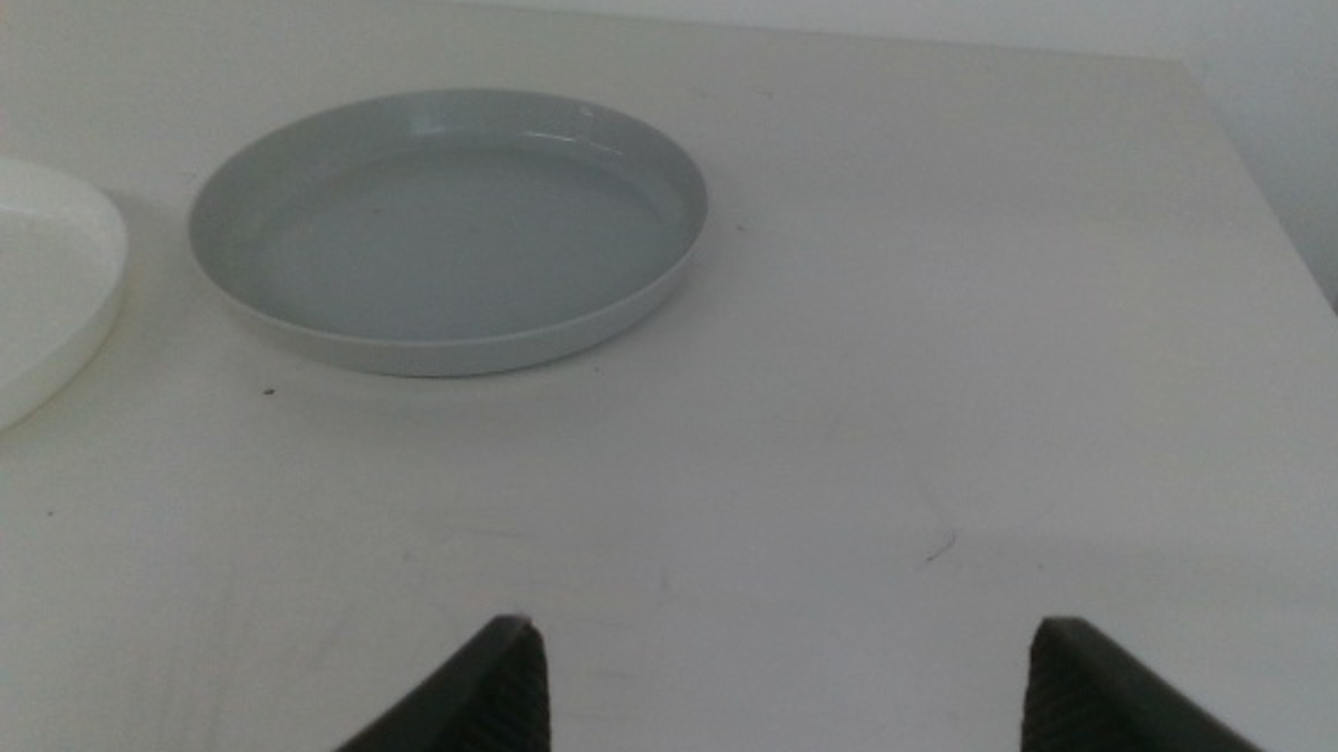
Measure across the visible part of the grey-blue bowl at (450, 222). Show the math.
Actual span ≈ 18.0 cm
Edge pixels: (190, 232), (700, 232)
Span in pixels = 700 − 190 = 510 px
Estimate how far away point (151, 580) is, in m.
0.28
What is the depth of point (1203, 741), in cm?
8.7
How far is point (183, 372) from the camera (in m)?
0.34
